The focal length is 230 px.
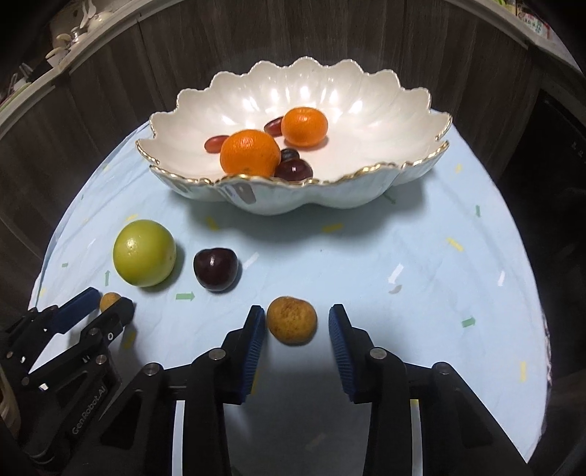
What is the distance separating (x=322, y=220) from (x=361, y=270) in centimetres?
4.8

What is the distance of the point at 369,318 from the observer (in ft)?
0.412

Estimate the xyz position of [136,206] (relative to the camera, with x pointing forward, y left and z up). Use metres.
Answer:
(0.190, 0.168, 0.048)

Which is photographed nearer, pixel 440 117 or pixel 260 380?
pixel 260 380

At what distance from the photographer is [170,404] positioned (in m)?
0.060

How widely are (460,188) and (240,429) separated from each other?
0.264 metres

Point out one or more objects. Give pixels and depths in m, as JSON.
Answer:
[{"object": "blue tablecloth", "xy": [421, 256], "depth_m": 0.143}, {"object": "white bowl", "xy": [366, 106], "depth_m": 0.227}]

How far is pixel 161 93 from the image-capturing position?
41.0cm

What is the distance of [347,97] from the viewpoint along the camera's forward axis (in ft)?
0.782

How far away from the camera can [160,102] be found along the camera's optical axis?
1.417ft

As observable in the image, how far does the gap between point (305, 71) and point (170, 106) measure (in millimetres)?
435

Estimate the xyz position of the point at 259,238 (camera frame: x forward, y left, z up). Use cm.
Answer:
(16.2, 2.7, 1.0)

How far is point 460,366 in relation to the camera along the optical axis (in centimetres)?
9.9

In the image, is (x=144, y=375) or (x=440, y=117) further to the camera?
(x=440, y=117)

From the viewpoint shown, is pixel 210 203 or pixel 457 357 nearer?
pixel 457 357

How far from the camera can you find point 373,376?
0.069 m

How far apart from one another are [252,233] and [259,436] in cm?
13.6

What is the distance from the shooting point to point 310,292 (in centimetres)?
13.8
